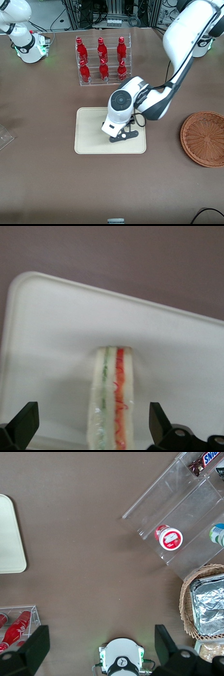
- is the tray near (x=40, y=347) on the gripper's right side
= No
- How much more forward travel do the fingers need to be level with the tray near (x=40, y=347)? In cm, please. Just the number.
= 11.5
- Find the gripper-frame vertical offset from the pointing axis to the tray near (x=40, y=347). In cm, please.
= up by 3.0
